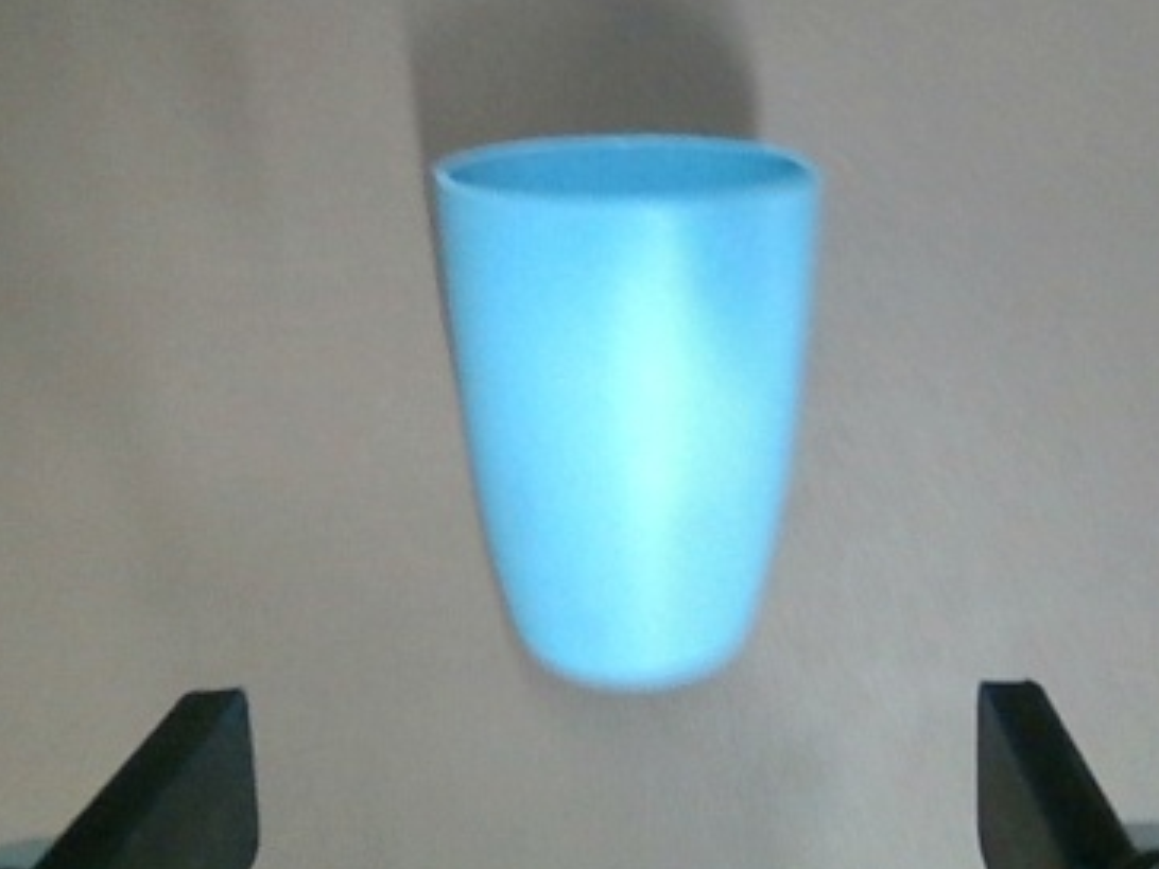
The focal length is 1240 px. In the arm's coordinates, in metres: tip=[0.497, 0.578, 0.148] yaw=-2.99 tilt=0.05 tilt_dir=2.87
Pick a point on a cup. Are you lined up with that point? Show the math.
Cup: at (632, 415)
Spot straight below the gripper: (620, 518)
Offset right in the image ≈ 0.003 m
Offset up in the image ≈ 0.022 m
Image right, in the arm's axes = (cos(yaw), sin(yaw)) = (cos(-2.99), sin(-2.99)) = (-0.989, -0.151)
Image up, in the arm's axes = (-sin(yaw), cos(yaw)) = (0.151, -0.989)
Move = offset right * image right + offset up * image up = 0.003 * (-0.989, -0.151) + 0.022 * (0.151, -0.989) = (0.000, -0.022) m
Goal = tip + move = (0.497, 0.578) + (0.000, -0.022) = (0.497, 0.556) m
Distance to move = sqrt(0.000^2 + (-0.022)^2) = 0.022 m
Lined up (within 0.02 m)? 0.022 >= 0.02, so no
